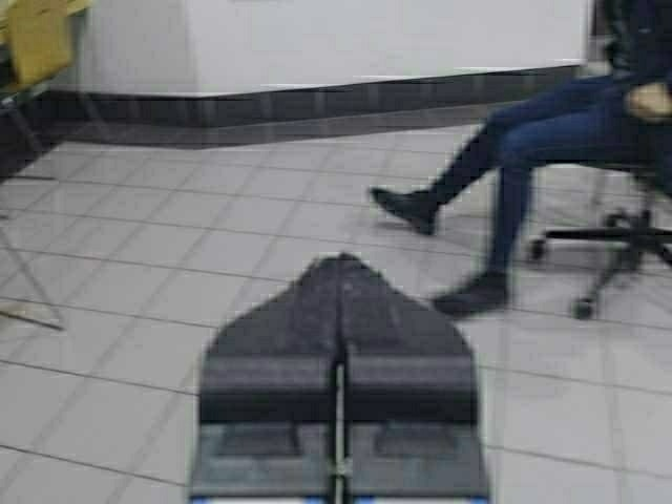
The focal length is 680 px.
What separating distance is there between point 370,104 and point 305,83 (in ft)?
1.055

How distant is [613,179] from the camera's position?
8.582ft

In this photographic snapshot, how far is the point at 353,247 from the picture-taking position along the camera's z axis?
2.295 meters

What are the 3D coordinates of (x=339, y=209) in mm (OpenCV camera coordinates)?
(-90, -97, 2525)

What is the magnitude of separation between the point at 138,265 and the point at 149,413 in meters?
0.700

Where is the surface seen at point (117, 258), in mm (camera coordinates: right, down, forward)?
(-841, 79, 2318)

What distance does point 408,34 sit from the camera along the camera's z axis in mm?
3072

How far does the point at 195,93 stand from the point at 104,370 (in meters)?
1.628

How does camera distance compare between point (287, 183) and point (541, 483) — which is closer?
point (541, 483)

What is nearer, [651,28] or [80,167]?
[651,28]

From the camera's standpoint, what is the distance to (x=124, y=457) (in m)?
1.593

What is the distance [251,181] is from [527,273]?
1.202 m

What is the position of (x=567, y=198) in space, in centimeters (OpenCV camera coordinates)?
(74.7, -13.5, 249.4)

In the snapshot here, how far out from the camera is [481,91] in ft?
10.663

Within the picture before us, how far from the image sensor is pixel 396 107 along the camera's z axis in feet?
10.628

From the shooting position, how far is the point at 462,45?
312.6 cm

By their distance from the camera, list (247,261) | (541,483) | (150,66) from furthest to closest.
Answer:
1. (150,66)
2. (247,261)
3. (541,483)

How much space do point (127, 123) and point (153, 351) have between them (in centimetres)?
165.4

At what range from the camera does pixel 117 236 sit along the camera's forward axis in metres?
2.442

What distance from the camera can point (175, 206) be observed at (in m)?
2.605

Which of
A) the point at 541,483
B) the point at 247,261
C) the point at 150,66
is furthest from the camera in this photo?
the point at 150,66

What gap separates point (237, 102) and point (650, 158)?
196.2 centimetres

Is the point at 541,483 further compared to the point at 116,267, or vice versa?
the point at 116,267
